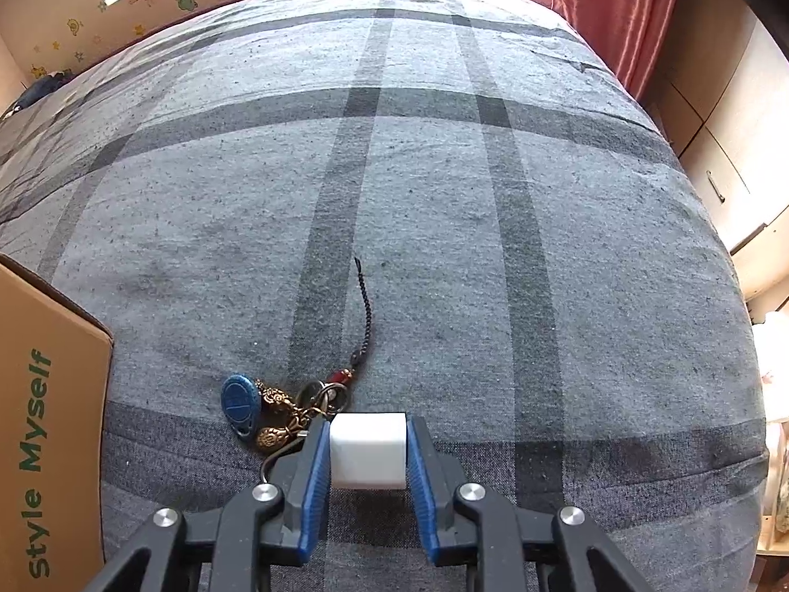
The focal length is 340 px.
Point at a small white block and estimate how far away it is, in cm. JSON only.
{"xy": [368, 448], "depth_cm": 12.2}
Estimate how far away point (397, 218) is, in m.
0.20
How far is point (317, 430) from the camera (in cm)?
11.3
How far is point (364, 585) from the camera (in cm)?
13.2
